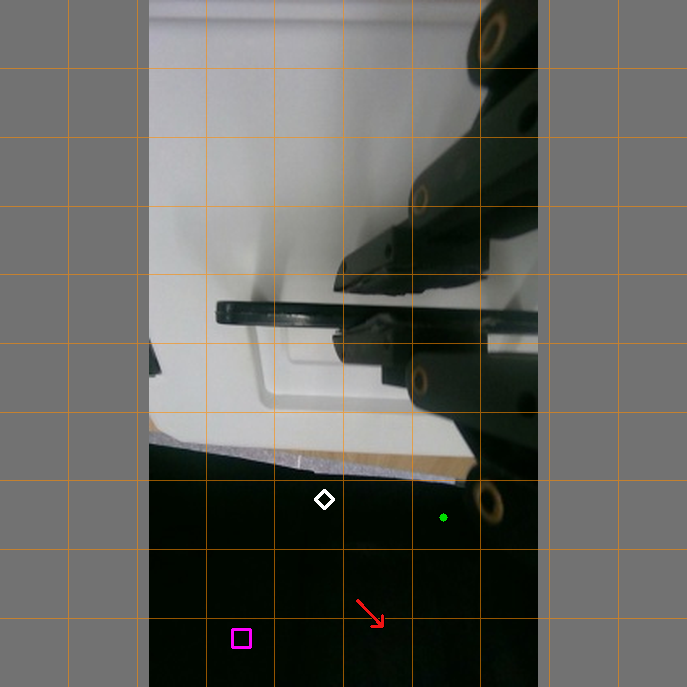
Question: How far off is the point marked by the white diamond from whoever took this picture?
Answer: About 1.060 m.

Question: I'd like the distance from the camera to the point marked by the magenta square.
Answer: About 0.782 m.

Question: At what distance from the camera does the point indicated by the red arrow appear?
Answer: About 0.846 m.

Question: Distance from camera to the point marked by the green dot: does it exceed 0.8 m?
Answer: Yes.

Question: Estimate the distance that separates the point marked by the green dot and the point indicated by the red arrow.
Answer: About 0.336 m.

